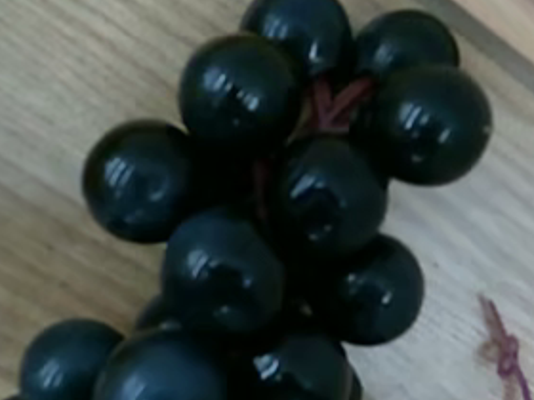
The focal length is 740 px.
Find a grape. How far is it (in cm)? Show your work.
Position in the image: (246, 279)
Edge pixels: (164, 260), (284, 283)
Size in the image = √((284 − 164)² + (283 − 260)²) = 122 px
Real size ≈ 1.9 cm
Depth = focal length × real size ÷ size in the image = 740 × 1.9 ÷ 122 = 11.5 cm
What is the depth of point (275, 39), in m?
0.127
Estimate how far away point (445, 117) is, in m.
0.118
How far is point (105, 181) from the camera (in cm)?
12.1
